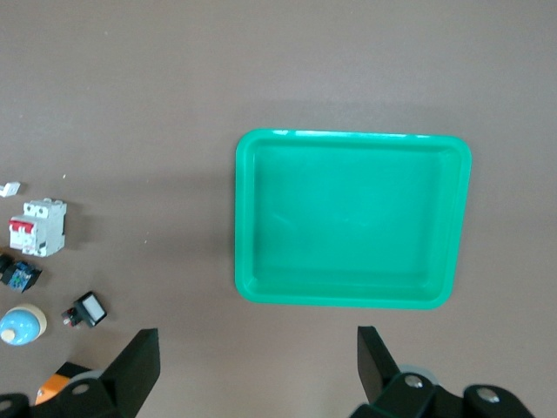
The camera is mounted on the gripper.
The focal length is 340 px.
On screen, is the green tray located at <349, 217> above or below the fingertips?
above
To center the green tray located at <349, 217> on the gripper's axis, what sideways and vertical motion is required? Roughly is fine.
right 5 inches, up 0 inches
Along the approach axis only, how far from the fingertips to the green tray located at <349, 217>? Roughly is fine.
14 inches
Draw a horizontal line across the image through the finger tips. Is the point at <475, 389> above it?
no
